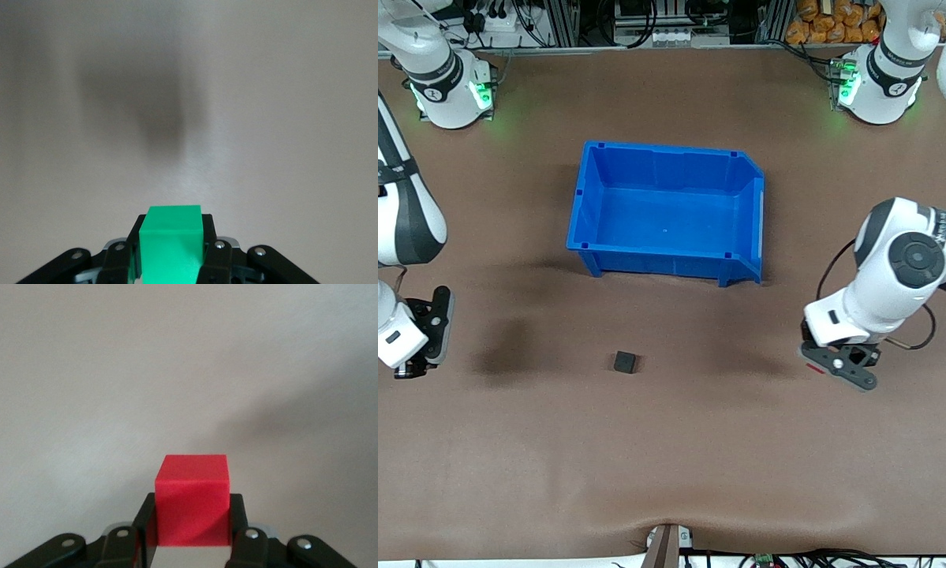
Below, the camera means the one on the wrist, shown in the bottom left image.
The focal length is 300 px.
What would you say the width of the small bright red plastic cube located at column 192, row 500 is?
0.03 m
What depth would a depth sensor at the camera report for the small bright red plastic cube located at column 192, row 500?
0.14 m
